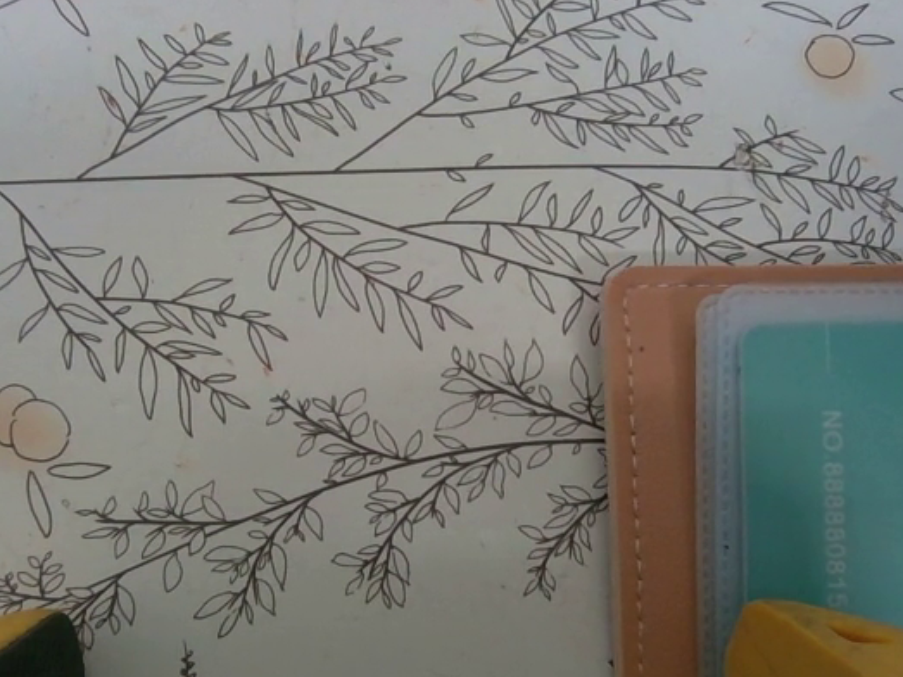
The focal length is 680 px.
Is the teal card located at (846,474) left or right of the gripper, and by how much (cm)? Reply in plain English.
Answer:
Measured sideways from the fingers, the position of the teal card located at (846,474) is 6.3 cm right.
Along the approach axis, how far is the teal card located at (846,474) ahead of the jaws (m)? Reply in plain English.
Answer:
Measured along the approach axis, the fingertips are short of the teal card located at (846,474) by 0.012 m.
